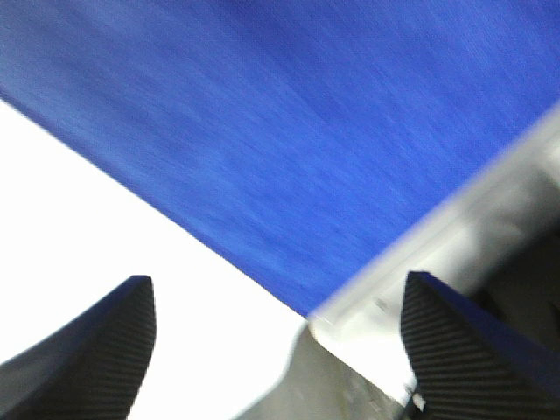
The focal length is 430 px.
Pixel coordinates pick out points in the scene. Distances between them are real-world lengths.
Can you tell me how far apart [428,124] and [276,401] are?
0.848 meters

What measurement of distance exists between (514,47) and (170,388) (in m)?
0.278

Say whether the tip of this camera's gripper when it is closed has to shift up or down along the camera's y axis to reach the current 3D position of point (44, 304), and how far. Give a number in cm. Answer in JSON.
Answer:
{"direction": "down", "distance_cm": 3.1}

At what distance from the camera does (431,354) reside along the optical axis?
10.3 centimetres

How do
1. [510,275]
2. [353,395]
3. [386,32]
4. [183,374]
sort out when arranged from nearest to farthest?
1. [386,32]
2. [183,374]
3. [510,275]
4. [353,395]

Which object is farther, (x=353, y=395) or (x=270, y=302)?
(x=353, y=395)

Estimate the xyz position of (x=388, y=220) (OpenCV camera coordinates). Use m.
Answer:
(0.061, 0.017, 0.240)

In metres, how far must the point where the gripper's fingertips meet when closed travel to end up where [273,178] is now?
0.107

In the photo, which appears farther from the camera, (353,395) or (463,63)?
(353,395)

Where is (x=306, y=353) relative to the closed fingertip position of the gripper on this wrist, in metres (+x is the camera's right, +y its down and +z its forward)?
(0.070, 0.371, 0.951)

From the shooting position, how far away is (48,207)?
0.709 ft

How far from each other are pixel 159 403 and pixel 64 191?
16.3cm

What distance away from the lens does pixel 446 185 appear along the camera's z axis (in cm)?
23.3

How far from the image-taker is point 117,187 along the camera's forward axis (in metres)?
0.215

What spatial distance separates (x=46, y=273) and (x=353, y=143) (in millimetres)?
177

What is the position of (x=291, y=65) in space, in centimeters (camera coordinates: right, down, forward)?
(0.6, -5.7, 19.5)

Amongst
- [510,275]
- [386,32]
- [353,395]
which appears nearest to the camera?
[386,32]

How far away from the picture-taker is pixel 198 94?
19.6 centimetres

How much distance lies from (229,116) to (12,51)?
0.093 m

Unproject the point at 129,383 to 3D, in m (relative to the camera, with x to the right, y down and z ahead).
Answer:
(-0.034, 0.045, 0.101)

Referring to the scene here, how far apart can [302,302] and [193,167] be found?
0.108 m

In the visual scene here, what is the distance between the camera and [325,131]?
21.2cm

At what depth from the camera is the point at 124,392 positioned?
9.8 centimetres

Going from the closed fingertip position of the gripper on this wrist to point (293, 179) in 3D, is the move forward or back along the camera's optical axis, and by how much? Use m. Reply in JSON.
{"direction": "forward", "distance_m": 0.101}

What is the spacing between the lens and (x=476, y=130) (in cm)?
22.0

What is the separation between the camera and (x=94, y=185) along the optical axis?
21.3cm

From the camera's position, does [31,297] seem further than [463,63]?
Yes
